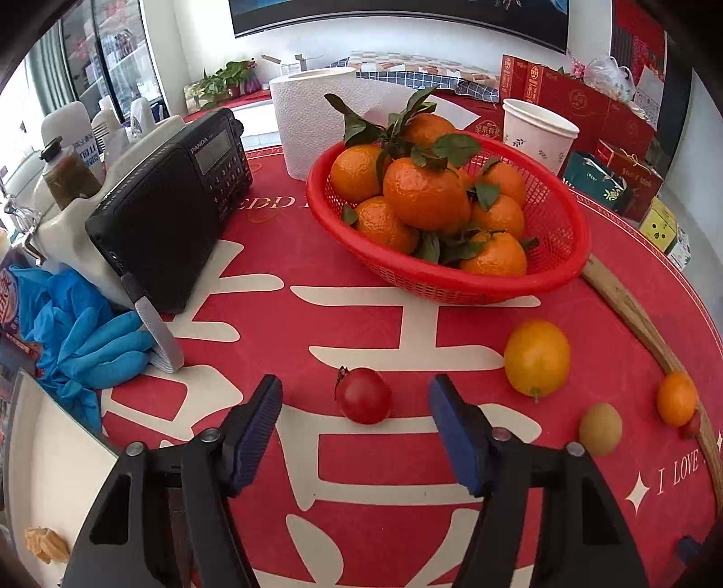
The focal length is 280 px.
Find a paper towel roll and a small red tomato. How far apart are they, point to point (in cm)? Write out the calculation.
Paper towel roll: at (312, 113), depth ≈ 17.5 cm
Small red tomato: at (363, 395), depth ≈ 10.4 cm
Gap across the image ≈ 18.8 cm
Depth gap = 17.5 - 10.4 = 7.1 cm
Total distance = √(gap across the image² + depth gap²) = √(18.8² + 7.1²) = 20.1 cm
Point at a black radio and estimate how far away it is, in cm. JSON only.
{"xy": [172, 213], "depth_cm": 13.2}
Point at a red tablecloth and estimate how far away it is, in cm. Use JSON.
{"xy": [407, 520], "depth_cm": 8.9}
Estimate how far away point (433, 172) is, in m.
0.106
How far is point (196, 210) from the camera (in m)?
0.155
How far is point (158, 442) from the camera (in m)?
0.109
